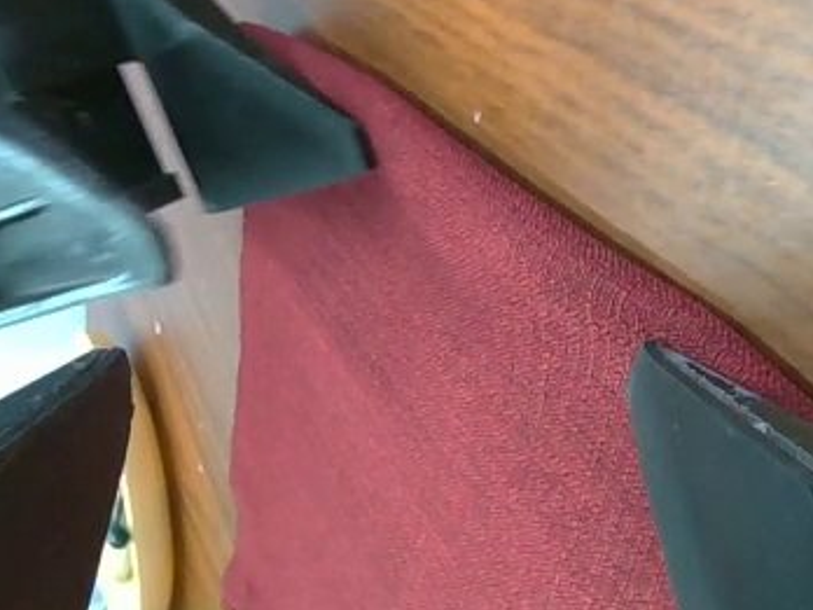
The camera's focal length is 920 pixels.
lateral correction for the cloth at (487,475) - right 23 mm
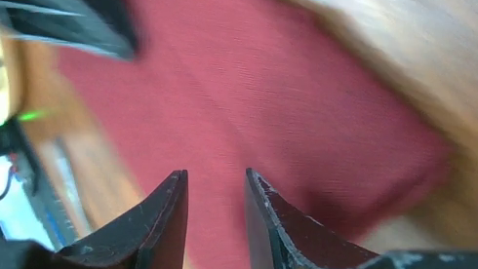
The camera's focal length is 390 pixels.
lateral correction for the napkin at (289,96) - right 30 mm
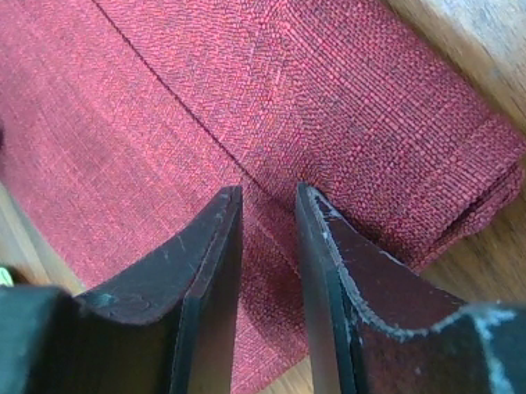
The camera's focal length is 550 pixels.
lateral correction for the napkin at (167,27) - left 30 mm
